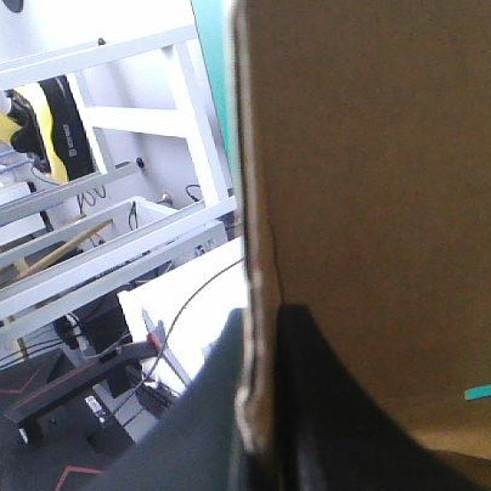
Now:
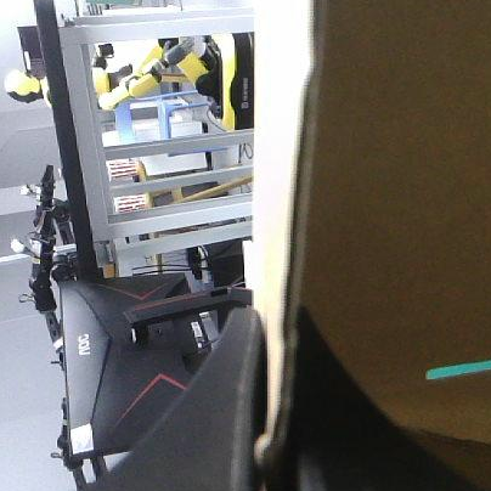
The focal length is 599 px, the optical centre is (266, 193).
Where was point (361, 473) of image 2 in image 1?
on the gripper
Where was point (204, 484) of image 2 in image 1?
on the gripper
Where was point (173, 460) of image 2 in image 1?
on the gripper
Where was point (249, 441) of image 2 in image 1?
on the gripper
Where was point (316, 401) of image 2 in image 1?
on the gripper
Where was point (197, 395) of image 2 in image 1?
on the gripper
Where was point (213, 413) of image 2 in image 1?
on the gripper
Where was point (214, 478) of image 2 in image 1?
on the gripper
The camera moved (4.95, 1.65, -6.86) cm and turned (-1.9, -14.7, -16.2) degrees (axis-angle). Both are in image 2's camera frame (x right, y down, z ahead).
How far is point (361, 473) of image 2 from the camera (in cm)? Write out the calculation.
In image 1: it moves with the camera, so can't triangulate
Estimated depth ≈ 6.5 cm
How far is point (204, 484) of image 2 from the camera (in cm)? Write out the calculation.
In image 1: it moves with the camera, so can't triangulate
Estimated depth ≈ 6.3 cm
